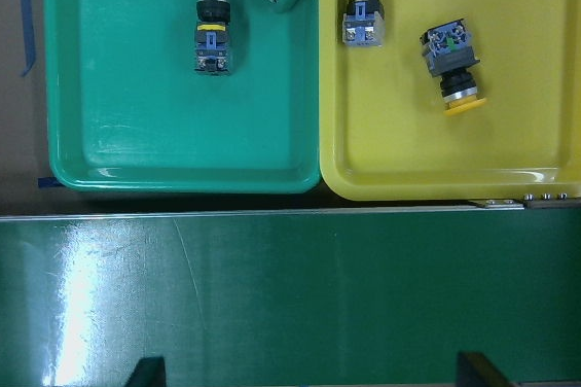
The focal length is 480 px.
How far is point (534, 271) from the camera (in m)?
0.392
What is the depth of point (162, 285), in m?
0.399
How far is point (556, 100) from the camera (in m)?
0.444
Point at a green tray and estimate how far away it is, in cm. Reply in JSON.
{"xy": [139, 124], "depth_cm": 45.4}
